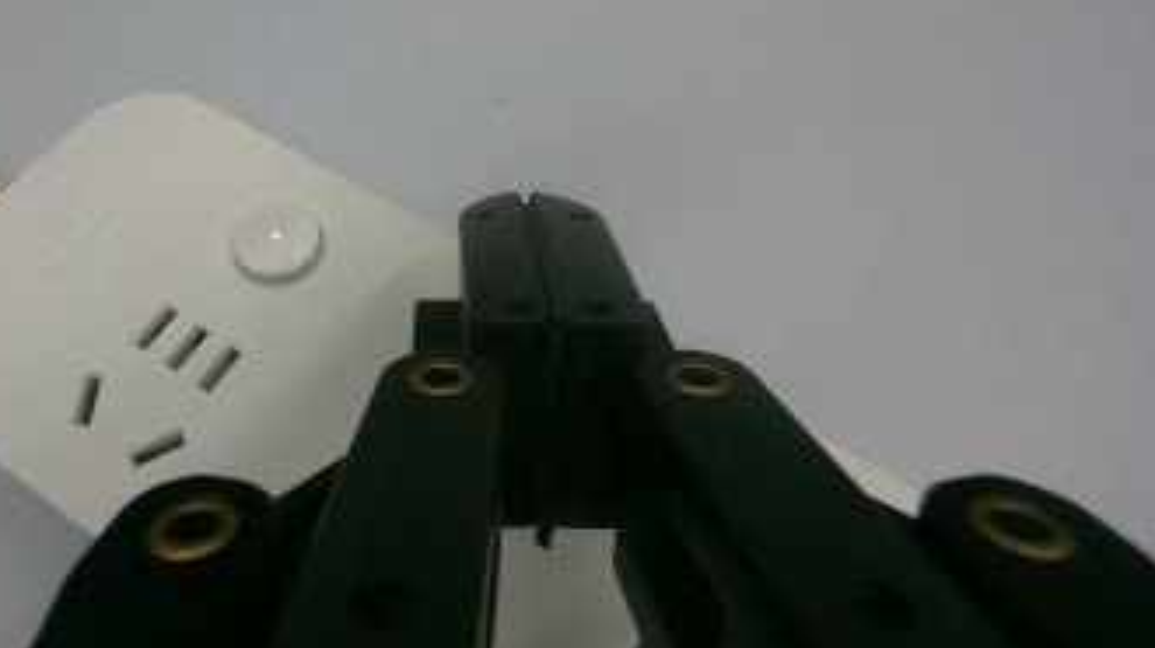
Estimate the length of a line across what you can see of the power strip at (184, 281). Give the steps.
Actual span ≈ 6.6 cm
Edges: (40, 492), (278, 145)
Apparent span = √((278 - 40)² + (492 - 145)²) = 421 px
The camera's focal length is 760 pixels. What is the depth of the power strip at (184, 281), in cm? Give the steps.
Depth = focal length · actual span / apparent span = 760 · 6.6 / 421 = 11.9 cm
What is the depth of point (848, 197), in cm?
17.1
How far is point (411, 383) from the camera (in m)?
0.076
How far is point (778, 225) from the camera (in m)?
0.167
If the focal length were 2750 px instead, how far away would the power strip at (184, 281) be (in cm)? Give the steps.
Depth = focal length · actual span / apparent span = 2750 · 6.6 / 421 = 43.1 cm
